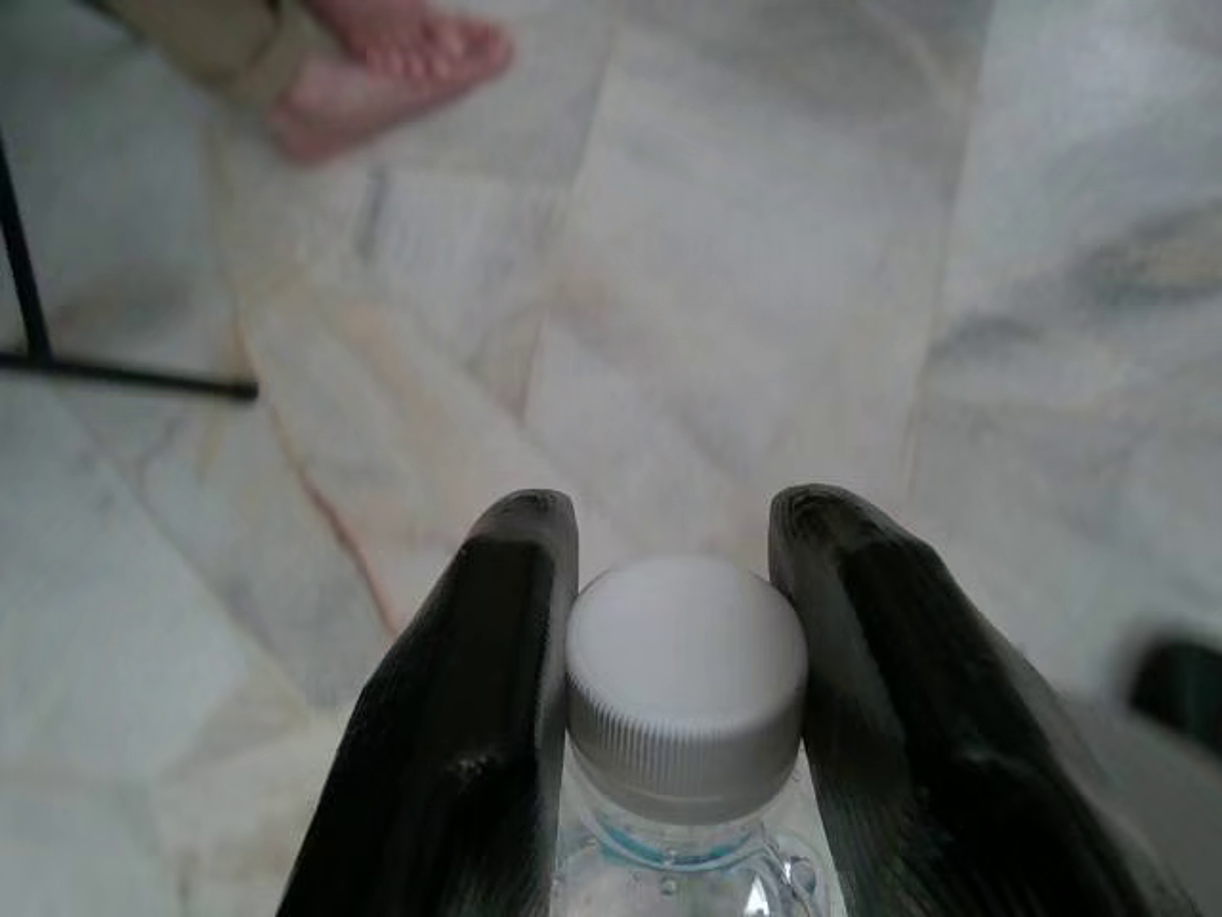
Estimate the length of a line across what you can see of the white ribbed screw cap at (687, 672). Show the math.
True size ≈ 2.9 cm
Endpoints: (687, 558), (687, 822)
Size in pixels = 822 − 558 = 264 px
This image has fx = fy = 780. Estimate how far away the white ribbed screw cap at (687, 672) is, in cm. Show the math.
Distance = focal length × true size ÷ size in pixels = 780 × 2.9 ÷ 264 = 8.6 cm
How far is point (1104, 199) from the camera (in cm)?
62.9
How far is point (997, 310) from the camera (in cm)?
62.8
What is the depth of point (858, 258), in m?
0.655
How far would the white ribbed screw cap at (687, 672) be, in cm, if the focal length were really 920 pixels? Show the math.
Distance = focal length × true size ÷ size in pixels = 920 × 2.9 ÷ 264 = 10.1 cm
